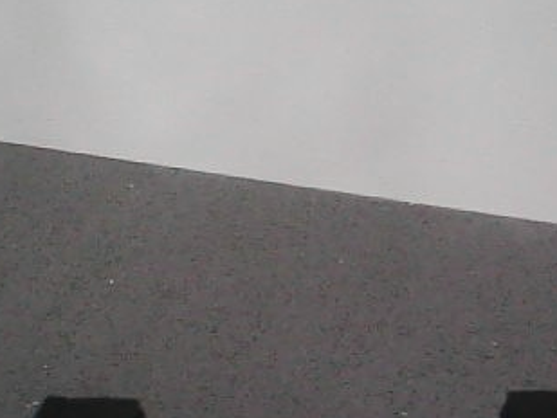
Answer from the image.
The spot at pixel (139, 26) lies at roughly 0.70 m from the camera.
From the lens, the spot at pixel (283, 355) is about 0.56 m away.
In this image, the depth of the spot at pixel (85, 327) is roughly 0.60 m.
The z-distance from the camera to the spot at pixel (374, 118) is 0.66 m.
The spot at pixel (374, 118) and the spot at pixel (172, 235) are 0.18 m apart.
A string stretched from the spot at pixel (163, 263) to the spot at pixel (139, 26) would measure 0.19 m.
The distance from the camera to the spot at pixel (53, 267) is 0.66 m.
